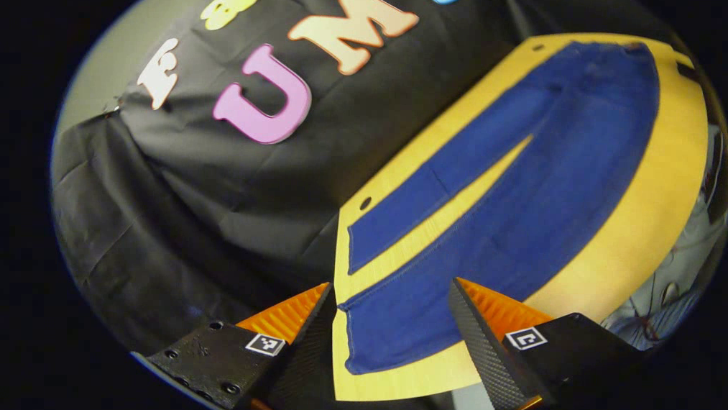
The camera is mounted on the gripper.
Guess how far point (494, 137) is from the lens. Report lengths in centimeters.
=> Approx. 39.1 centimeters.
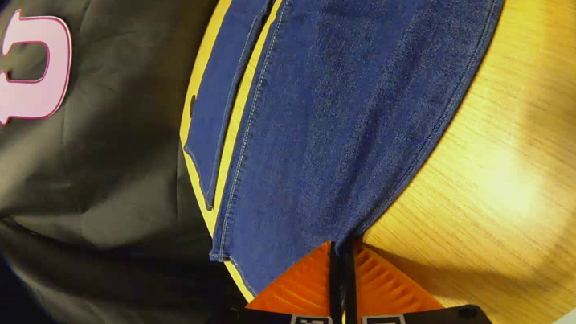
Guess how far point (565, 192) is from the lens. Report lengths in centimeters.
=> Approx. 4.9 centimeters.
